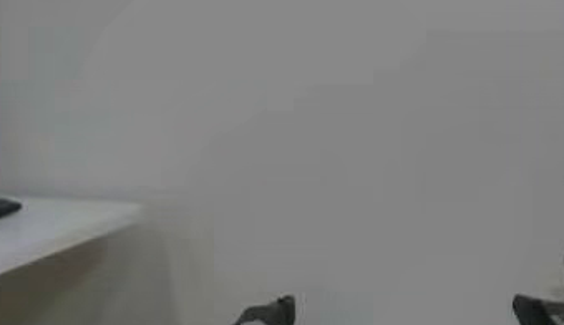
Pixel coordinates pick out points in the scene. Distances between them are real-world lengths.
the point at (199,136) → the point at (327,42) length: 212 millimetres
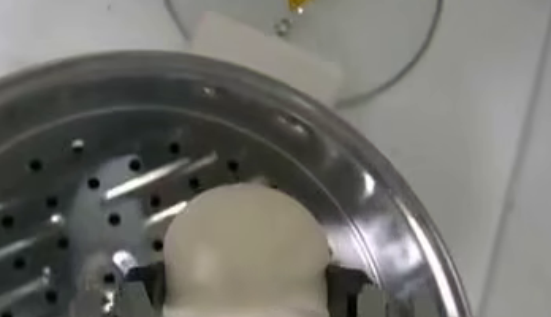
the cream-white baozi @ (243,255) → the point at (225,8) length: 313 millimetres
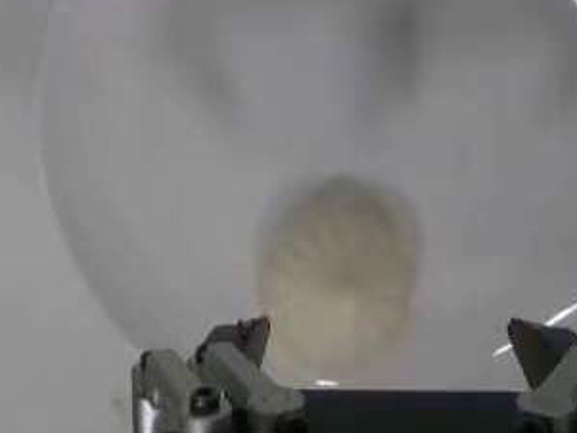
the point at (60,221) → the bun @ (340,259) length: 138 millimetres
